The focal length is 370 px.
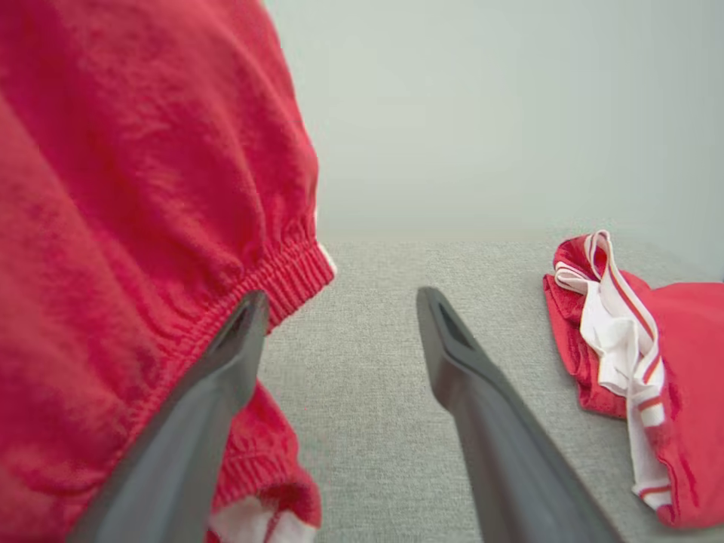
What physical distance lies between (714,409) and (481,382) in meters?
0.216

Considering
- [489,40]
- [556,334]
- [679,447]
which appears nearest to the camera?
[679,447]

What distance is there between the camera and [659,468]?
19.0 cm

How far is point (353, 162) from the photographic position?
702 millimetres

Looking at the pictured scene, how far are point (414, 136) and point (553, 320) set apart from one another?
479 mm

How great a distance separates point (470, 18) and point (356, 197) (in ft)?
1.125

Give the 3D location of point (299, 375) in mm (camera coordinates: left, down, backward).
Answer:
(42, 71, -252)

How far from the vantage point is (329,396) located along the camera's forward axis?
239mm

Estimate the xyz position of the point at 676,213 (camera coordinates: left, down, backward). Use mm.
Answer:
(-614, -113, -768)

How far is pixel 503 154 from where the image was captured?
701 mm

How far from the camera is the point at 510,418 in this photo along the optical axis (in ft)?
0.232

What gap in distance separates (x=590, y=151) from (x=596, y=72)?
0.133 m

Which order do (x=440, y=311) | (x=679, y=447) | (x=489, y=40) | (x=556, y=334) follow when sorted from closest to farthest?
(x=440, y=311), (x=679, y=447), (x=556, y=334), (x=489, y=40)

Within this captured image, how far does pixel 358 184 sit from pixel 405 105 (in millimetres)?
161

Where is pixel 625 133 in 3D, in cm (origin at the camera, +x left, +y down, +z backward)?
(-46.4, -24.5, -68.8)

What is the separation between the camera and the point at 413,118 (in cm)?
66.6

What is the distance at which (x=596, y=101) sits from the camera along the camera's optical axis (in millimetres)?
661

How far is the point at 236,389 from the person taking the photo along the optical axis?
82 mm

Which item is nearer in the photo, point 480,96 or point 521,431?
point 521,431

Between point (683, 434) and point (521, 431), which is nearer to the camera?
point (521, 431)

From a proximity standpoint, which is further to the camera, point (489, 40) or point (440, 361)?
point (489, 40)

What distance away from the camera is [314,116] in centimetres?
65.7

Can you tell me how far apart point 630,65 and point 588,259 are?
0.528 metres
